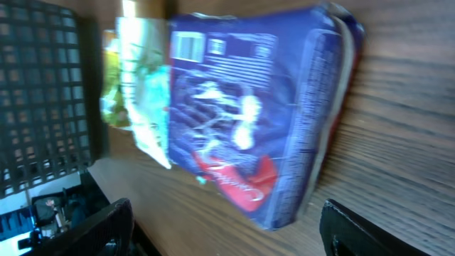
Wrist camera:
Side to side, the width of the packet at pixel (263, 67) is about 11.1 cm.
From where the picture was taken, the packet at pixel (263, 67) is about 11.8 cm away.
